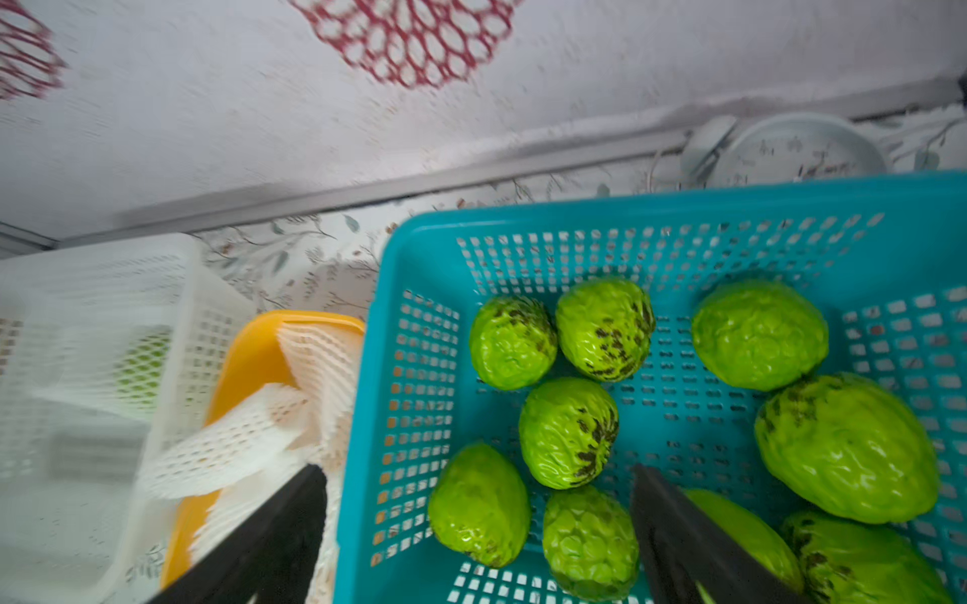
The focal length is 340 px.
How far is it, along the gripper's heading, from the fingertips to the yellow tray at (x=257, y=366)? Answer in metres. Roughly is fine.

0.20 m.

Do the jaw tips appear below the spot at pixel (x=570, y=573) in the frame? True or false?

False.

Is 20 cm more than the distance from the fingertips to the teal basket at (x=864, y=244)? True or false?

False.

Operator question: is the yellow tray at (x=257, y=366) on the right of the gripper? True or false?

False.

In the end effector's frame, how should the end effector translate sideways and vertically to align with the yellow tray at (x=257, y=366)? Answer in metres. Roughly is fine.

0.22 m left / 0.11 m down.

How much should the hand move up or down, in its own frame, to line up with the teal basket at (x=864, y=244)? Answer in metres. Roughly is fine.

0.02 m up.

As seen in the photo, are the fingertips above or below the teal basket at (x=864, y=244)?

Below.

